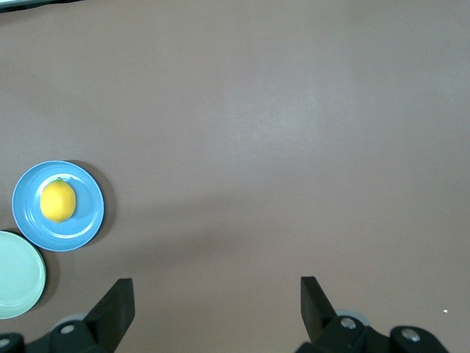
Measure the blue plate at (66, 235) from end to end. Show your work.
Actual span: about 20.0 cm
Endpoints: (12, 206), (103, 206)
Span in the image = 103 - 12 = 91 px
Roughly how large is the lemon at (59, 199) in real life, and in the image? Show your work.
Actual span: about 7.5 cm
Endpoints: (44, 215), (71, 188)
Span in the image = sqrt((71 - 44)^2 + (215 - 188)^2) = 38 px
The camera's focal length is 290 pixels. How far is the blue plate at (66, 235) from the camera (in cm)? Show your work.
Distance from the camera = focal length * actual span / span in the image = 290 * 20.0 / 91 = 63.7 cm
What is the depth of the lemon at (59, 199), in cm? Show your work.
Distance from the camera = focal length * actual span / span in the image = 290 * 7.5 / 38 = 57.2 cm
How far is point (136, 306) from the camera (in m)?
0.655
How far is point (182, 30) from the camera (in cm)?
59.8
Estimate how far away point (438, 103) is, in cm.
60.2
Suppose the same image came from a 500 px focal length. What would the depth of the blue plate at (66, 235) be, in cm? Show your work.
Distance from the camera = focal length * actual span / span in the image = 500 * 20.0 / 91 = 109.9 cm
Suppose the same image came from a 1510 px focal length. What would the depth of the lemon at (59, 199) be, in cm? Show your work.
Distance from the camera = focal length * actual span / span in the image = 1510 * 7.5 / 38 = 298.0 cm
